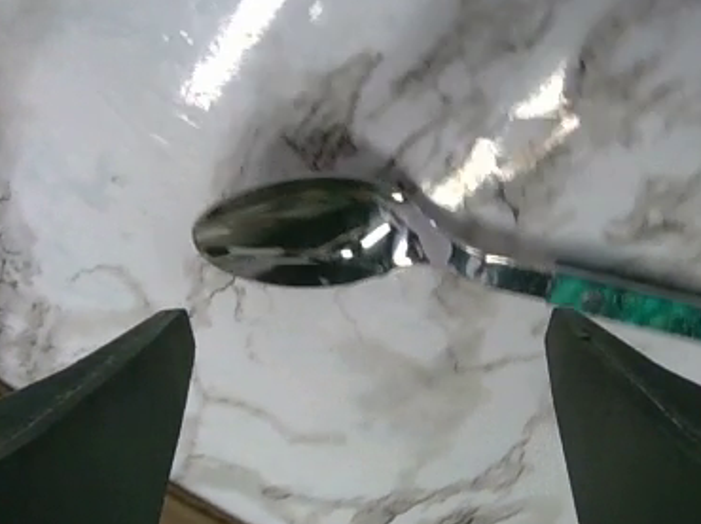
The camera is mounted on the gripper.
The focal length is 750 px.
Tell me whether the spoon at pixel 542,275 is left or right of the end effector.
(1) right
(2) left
(1) right

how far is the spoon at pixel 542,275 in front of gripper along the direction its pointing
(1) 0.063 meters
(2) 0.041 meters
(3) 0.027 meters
(2) 0.041 meters

